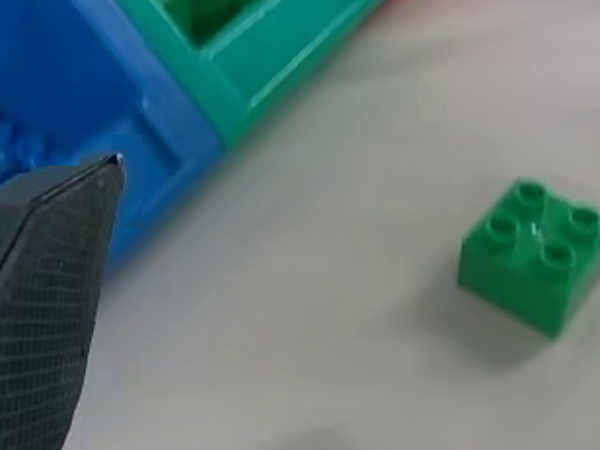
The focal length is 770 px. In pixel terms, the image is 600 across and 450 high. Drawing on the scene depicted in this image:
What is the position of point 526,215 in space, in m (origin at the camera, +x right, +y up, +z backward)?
(0.064, 0.003, -0.216)

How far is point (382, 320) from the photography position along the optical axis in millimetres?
220

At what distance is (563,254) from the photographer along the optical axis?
20.5 centimetres

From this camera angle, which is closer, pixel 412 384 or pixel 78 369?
pixel 78 369

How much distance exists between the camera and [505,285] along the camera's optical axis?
0.696 ft

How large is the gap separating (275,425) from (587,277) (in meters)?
0.092

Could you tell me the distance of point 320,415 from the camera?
20.2 cm

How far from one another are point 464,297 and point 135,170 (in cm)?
9.9

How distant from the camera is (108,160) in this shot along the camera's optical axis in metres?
0.100

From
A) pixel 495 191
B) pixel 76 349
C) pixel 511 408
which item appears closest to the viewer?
pixel 76 349

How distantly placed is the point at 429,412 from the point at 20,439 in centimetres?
14.4

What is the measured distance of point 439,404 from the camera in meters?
0.201

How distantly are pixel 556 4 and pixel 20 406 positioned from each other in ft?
1.006

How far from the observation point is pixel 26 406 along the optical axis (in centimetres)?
7.3

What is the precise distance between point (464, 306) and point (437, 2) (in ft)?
0.532

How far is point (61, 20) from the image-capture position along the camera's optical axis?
213mm

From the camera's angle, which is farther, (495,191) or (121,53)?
(495,191)

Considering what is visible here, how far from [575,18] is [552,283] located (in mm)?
161

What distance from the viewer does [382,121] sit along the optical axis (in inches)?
10.94

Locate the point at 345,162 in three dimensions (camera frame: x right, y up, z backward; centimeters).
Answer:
(1.6, 2.2, -26.5)

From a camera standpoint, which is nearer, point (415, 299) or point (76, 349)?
point (76, 349)

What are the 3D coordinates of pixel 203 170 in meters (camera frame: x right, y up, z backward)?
(-0.028, 0.016, -0.223)

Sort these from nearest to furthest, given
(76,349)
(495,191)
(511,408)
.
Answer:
(76,349)
(511,408)
(495,191)
